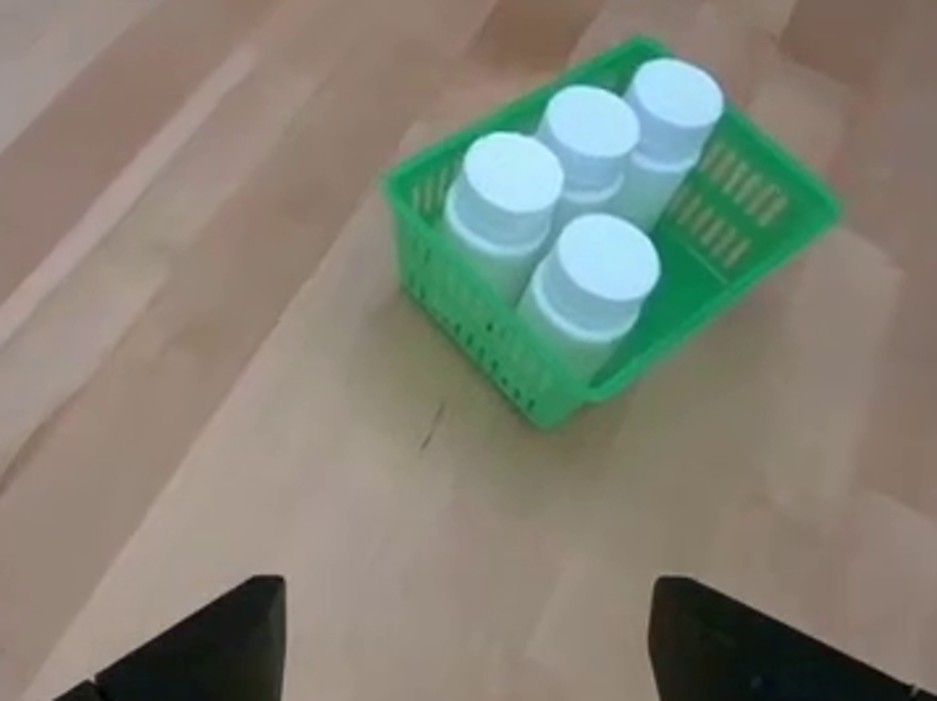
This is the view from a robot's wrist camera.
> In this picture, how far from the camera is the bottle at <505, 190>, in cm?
I'd say 29.1 cm.
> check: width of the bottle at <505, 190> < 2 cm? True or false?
false
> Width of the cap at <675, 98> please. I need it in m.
About 0.035 m across.
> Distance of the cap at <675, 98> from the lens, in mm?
I'd estimate 322 mm.
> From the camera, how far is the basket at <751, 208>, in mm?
About 357 mm.
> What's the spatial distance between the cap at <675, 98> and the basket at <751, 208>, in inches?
My estimate is 2.6 in.
